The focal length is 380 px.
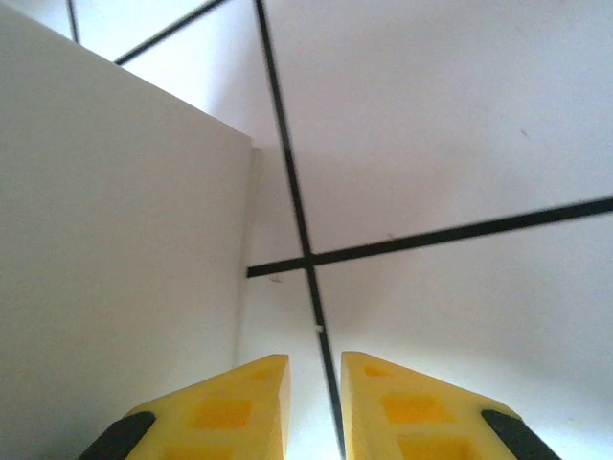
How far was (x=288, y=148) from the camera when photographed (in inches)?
4.99

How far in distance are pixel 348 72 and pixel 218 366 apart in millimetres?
105

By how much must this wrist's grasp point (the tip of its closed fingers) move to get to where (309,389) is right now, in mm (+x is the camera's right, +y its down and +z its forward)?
(-1, 18, 33)

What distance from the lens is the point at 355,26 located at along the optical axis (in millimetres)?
115

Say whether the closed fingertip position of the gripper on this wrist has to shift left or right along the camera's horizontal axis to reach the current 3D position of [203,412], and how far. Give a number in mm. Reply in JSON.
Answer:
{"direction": "left", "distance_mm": 21}

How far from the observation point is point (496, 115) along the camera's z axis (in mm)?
98

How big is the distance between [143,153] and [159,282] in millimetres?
33

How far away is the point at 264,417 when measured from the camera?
6.3 centimetres

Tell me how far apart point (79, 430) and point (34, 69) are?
0.07 meters

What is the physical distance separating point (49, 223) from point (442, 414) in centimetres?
8.0

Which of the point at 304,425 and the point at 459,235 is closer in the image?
the point at 459,235

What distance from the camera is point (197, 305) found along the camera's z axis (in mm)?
114

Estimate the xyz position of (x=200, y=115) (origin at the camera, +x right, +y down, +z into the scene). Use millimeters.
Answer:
(-30, -34, 107)

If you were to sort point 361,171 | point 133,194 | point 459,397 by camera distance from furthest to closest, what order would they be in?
point 361,171, point 133,194, point 459,397

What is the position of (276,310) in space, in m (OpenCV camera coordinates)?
(-0.010, 0.027, 0.131)

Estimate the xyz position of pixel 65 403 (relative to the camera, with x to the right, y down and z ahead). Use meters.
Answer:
(-0.049, 0.035, 0.076)

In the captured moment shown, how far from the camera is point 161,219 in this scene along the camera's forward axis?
0.317 feet

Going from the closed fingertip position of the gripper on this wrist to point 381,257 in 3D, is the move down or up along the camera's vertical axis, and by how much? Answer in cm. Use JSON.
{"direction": "up", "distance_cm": 2.7}

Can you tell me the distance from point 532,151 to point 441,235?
31 millimetres

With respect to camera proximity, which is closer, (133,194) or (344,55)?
(133,194)

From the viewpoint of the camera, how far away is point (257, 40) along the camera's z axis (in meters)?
0.13

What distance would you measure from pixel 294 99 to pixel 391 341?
83 mm

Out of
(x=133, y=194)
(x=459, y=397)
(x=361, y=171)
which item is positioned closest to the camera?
(x=459, y=397)

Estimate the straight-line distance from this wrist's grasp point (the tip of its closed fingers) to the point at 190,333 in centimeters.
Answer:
4.1

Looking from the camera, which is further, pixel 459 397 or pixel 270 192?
pixel 270 192

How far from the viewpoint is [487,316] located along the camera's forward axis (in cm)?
10.1

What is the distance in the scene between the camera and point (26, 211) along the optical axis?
0.07 meters
